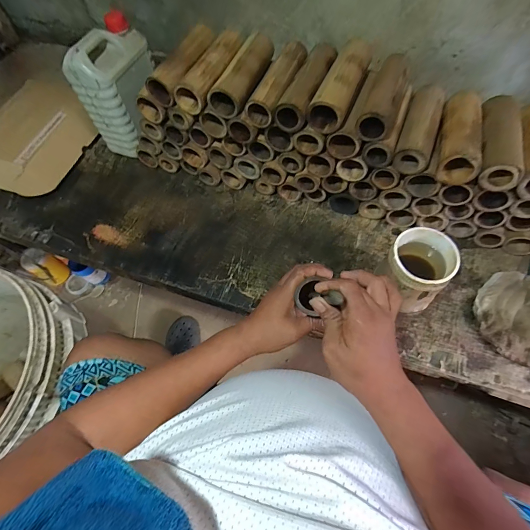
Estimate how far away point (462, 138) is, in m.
0.499
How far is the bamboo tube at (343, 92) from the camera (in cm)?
52.6
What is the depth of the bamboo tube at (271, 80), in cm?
55.9
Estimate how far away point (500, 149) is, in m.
0.491
